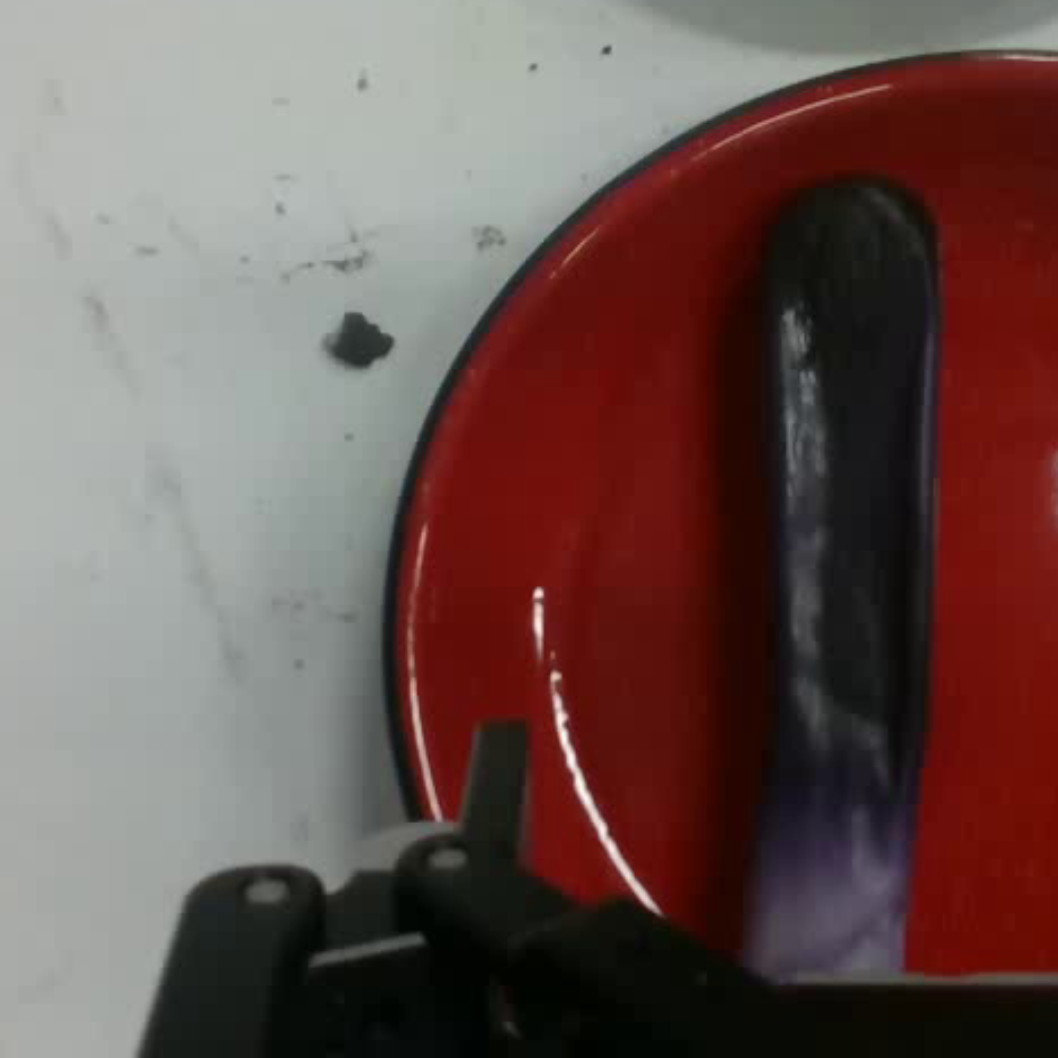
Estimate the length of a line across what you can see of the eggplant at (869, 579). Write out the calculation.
Actual span ≈ 3.0 cm
Edges: (774, 577), (932, 581)
Span in the image = √((932 − 774)² + (581 − 577)²) = 158 px
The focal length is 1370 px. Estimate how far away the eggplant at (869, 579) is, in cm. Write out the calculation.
Distance from the camera = focal length × actual span ÷ span in the image = 1370 × 3.0 ÷ 158 = 26.0 cm
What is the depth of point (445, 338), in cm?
33.0
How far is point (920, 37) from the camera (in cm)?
34.1
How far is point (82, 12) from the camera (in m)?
0.371
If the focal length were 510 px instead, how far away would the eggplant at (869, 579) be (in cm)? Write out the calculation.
Distance from the camera = focal length × actual span ÷ span in the image = 510 × 3.0 ÷ 158 = 9.7 cm
